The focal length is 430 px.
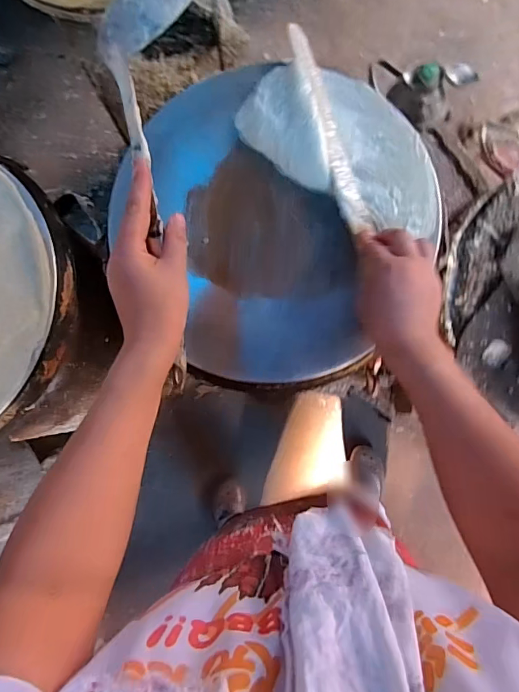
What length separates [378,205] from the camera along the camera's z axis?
489 millimetres

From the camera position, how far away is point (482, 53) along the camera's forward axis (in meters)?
1.423

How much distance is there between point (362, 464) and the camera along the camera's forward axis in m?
1.177

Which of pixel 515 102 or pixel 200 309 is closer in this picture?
pixel 200 309

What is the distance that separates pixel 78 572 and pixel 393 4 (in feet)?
5.915

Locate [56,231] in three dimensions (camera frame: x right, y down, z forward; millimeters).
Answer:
(-235, -133, 493)

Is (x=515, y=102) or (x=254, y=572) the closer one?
(x=254, y=572)

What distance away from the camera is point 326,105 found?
0.499 meters

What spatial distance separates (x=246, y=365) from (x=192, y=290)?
0.340 feet

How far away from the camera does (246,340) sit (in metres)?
0.482

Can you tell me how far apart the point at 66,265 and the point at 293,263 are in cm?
25.9

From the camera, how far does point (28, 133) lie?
139.7cm

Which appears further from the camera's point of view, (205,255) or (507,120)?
(507,120)

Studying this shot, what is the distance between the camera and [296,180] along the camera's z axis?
485mm

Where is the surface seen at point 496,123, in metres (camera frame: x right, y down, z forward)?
(0.598, -0.564, 1.134)

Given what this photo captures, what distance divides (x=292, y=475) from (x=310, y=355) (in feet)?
2.782

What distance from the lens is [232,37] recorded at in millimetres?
773

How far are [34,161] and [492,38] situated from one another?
1515 mm

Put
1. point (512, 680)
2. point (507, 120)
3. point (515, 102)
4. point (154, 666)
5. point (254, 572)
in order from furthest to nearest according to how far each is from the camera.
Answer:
point (515, 102), point (507, 120), point (254, 572), point (154, 666), point (512, 680)

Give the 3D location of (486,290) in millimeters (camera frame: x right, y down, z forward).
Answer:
(300, -73, 588)

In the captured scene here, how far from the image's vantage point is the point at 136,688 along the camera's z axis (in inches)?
6.16

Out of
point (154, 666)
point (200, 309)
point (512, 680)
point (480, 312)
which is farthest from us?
point (480, 312)

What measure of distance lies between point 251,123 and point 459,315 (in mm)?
363
